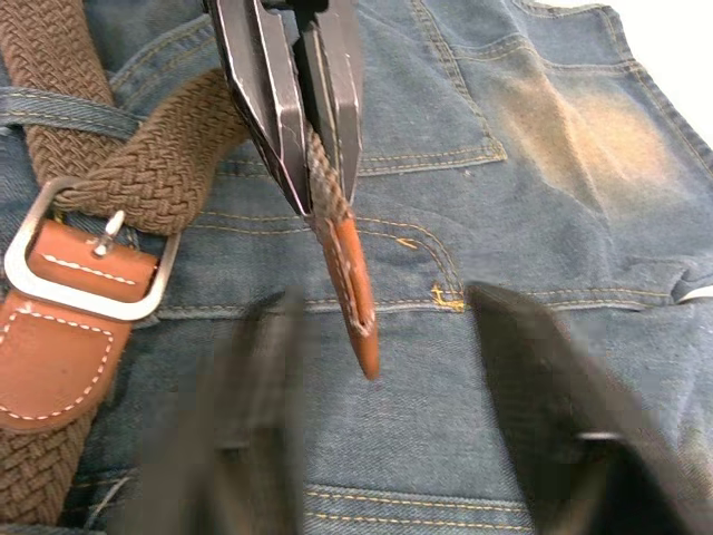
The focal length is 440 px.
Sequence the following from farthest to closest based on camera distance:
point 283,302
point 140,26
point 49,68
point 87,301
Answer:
point 140,26, point 49,68, point 87,301, point 283,302

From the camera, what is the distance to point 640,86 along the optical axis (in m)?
0.380

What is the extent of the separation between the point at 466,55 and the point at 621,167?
0.144 m

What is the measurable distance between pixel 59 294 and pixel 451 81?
0.265m

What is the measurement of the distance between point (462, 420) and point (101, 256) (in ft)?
0.471

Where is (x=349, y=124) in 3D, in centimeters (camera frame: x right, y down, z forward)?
(-0.2, -3.6, 11.4)

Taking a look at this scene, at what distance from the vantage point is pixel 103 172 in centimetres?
11.5

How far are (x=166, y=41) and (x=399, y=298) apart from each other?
14.8 centimetres

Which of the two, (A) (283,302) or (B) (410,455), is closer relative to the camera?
(A) (283,302)

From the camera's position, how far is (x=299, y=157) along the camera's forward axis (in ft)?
0.365

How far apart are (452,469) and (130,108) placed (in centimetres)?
18.7

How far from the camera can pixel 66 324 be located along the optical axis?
0.340 feet

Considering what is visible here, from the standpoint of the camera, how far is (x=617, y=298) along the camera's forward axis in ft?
0.789

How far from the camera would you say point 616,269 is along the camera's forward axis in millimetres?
252

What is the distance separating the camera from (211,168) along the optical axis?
0.137 metres

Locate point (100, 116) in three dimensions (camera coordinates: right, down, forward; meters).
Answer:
(-0.083, -0.048, 0.141)

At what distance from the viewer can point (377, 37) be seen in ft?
0.940

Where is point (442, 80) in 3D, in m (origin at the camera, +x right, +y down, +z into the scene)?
(0.058, -0.120, 0.288)

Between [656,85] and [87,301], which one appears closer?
[87,301]

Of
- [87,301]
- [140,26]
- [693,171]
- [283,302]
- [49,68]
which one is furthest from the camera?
[693,171]

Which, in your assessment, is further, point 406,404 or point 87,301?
point 406,404

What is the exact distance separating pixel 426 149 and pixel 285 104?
6.11 inches

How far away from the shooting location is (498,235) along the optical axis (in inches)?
9.23
